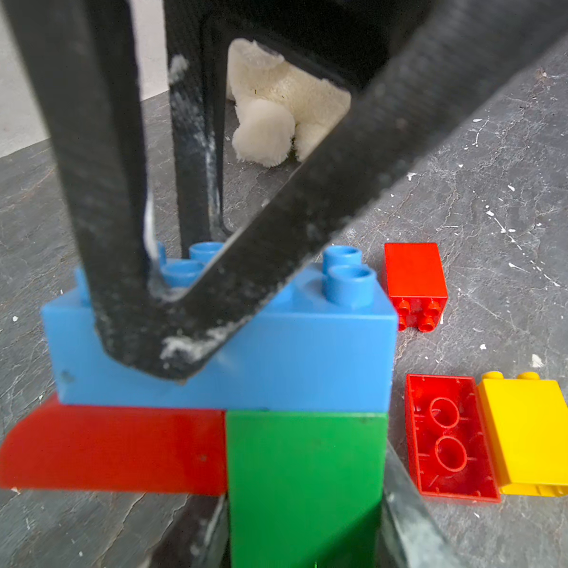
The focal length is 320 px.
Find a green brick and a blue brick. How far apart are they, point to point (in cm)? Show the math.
Green brick: pixel (306, 461), depth ~ 6.3 cm
Blue brick: pixel (335, 363), depth ~ 5.9 cm
Gap across the image ~ 2.0 cm
Depth gap = 6.3 - 5.9 = 0.4 cm
Total distance = sqrt(gap across the image**2 + depth gap**2) = sqrt(2.0**2 + 0.4**2) = 2.0 cm
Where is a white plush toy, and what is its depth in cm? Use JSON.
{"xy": [287, 104], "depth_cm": 28.8}
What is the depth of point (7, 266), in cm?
27.4
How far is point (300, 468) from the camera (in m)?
0.063
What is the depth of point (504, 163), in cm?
28.7
